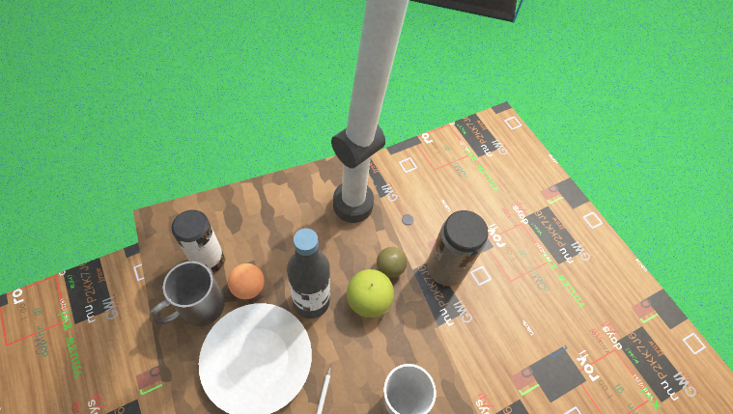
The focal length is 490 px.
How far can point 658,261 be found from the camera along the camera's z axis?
1842 mm

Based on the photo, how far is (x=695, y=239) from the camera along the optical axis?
1.899 meters

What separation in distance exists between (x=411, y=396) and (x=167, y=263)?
17.74 inches

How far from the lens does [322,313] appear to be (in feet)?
2.589

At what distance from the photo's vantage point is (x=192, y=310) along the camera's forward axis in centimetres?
70.9

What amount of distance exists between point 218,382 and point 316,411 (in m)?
0.150

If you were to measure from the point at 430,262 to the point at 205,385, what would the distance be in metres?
0.393

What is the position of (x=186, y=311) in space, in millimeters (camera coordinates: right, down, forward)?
(-259, 150, 709)

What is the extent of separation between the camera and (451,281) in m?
0.812

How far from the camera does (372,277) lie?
763mm

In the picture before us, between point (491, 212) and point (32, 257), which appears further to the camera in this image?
point (32, 257)

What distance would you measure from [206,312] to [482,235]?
0.425 meters

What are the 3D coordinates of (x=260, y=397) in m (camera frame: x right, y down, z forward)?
(-0.155, 0.278, 0.723)

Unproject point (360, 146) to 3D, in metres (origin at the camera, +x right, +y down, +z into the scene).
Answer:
(-0.008, -0.087, 0.704)

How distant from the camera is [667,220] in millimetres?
1934

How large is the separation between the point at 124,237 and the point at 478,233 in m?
1.454

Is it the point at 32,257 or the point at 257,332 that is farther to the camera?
the point at 32,257

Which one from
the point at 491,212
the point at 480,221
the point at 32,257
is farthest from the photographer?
the point at 32,257

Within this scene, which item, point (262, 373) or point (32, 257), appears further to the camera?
point (32, 257)

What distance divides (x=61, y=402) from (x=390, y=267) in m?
0.520

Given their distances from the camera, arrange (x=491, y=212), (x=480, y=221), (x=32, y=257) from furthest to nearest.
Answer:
(x=32, y=257), (x=491, y=212), (x=480, y=221)

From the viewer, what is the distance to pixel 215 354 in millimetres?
746

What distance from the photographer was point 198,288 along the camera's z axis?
0.802 m
